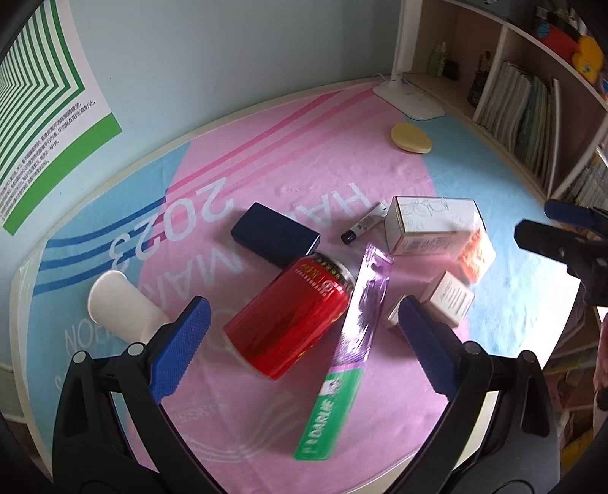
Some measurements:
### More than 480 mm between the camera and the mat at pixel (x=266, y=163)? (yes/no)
No.

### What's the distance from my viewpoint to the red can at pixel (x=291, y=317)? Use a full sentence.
The camera sees the red can at pixel (x=291, y=317) at a depth of 16.6 cm.

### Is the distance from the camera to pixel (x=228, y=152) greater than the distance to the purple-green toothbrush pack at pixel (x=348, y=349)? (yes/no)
Yes.

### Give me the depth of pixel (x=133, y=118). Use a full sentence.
Seen from the camera, pixel (x=133, y=118) lies at a depth of 31.6 cm.

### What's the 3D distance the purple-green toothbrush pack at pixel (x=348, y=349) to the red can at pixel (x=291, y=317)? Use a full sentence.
The segment joining the purple-green toothbrush pack at pixel (x=348, y=349) and the red can at pixel (x=291, y=317) has a length of 6.7 cm.

